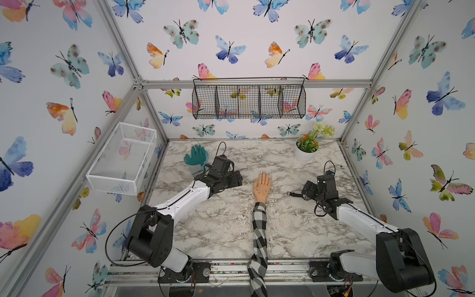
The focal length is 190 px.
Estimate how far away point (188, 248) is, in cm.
81.8
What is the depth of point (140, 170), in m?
0.650
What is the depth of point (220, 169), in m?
0.681
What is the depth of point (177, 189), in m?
1.001
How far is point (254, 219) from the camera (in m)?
0.854
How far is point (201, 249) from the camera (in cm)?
81.6
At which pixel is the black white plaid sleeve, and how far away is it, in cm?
(259, 258), 74.5 cm
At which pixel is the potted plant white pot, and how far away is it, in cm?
(307, 145), 99.8 cm
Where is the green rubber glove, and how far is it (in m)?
(199, 156), 1.139 m
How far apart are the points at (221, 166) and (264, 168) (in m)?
0.462
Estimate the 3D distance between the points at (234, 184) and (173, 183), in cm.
42.2
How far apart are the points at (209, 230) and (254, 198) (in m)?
0.267
